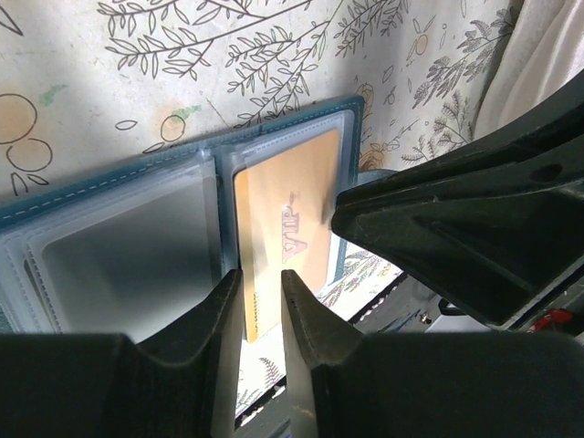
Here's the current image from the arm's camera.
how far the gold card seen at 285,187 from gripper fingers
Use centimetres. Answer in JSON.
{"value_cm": 3.3}
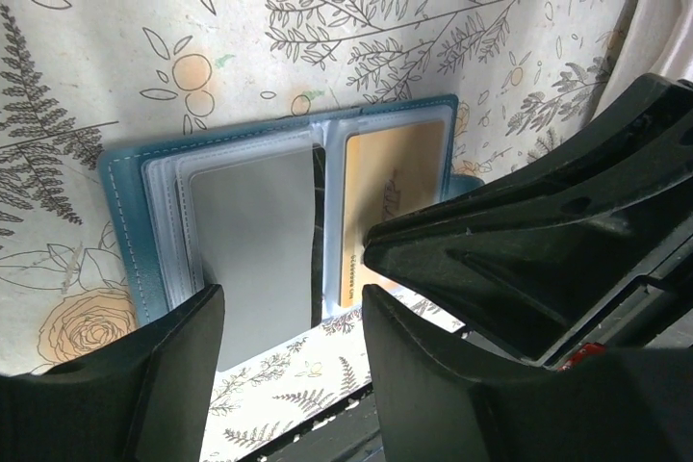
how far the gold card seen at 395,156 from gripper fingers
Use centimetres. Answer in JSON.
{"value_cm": 7.6}
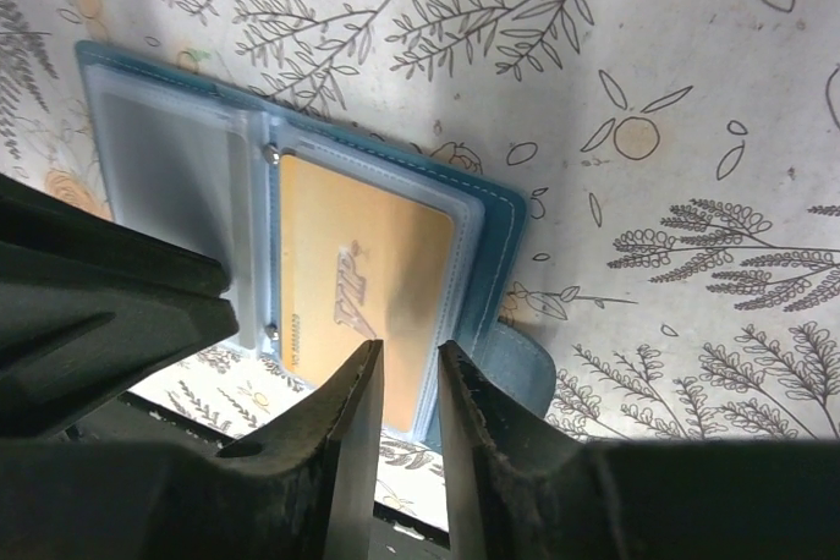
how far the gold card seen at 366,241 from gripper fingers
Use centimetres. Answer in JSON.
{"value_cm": 3.4}
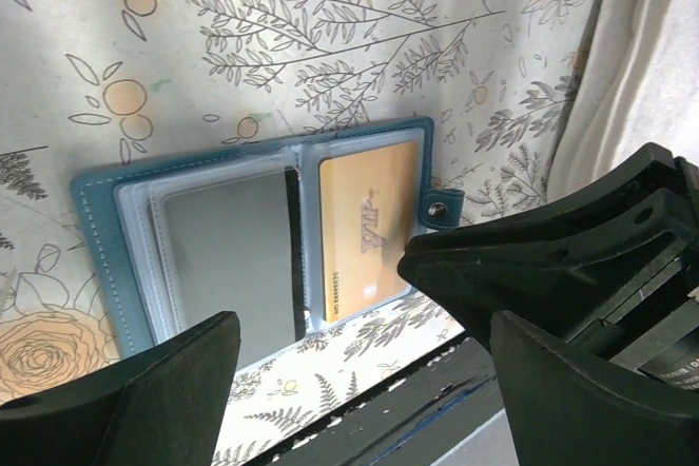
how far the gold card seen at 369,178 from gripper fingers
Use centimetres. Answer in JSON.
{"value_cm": 8.2}
